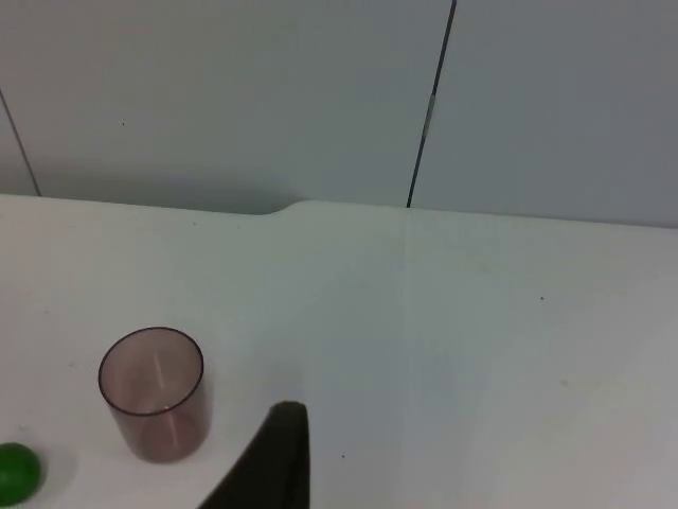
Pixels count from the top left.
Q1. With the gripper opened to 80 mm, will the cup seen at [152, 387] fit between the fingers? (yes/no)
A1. Yes.

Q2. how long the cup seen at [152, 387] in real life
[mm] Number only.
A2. 105

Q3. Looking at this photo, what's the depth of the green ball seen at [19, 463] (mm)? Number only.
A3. 460

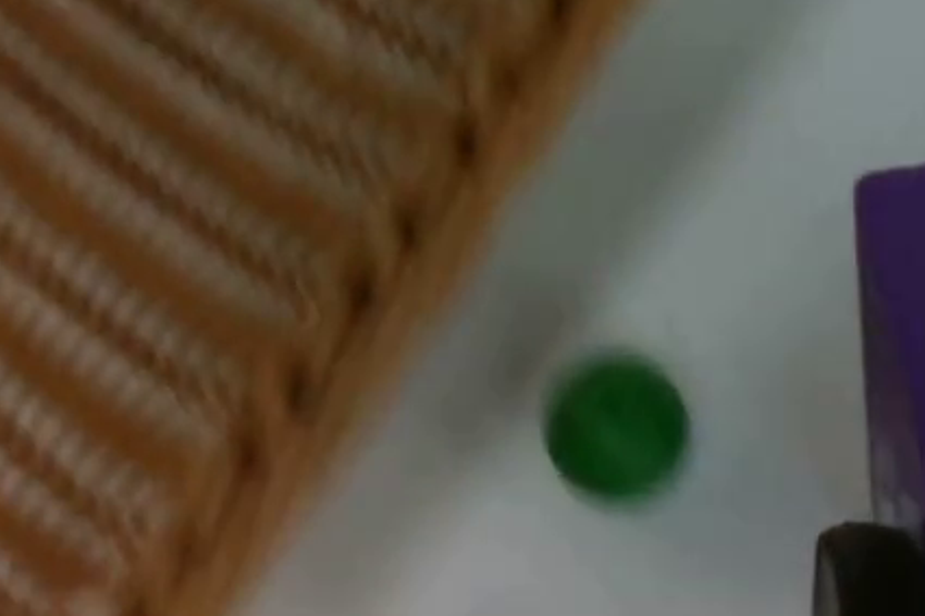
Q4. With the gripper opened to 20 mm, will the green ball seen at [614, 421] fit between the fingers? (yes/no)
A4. No.

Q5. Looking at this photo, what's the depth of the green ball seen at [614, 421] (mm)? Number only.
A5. 386

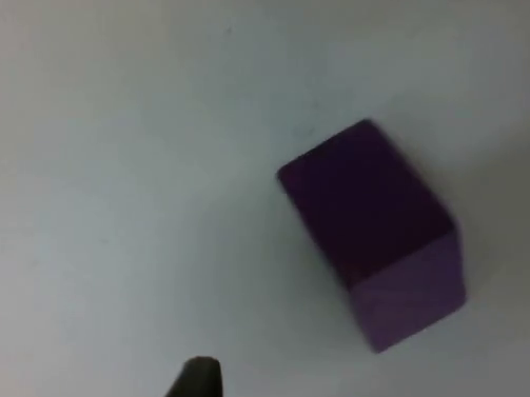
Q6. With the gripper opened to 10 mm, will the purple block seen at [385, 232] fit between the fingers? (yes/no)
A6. No.

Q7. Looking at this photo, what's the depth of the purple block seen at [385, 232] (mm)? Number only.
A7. 158

